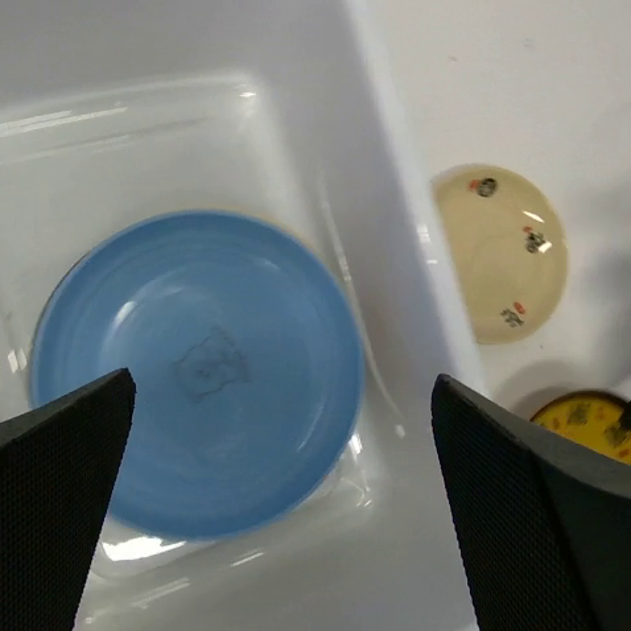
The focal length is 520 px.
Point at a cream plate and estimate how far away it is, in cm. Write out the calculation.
Pixel: (500, 252)
Opposite edges: (484, 165), (533, 332)
Span in pixels = √((533 − 484)² + (332 − 165)²) = 174 px
Actual span ≈ 15.1 cm
Depth = focal length × actual span / span in pixels = 520 × 15.1 / 174 = 45.1 cm
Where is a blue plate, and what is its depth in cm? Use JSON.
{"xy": [198, 383], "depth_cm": 32.8}
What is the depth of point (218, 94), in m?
0.400
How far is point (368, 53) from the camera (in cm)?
27.8
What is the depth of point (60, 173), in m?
0.369
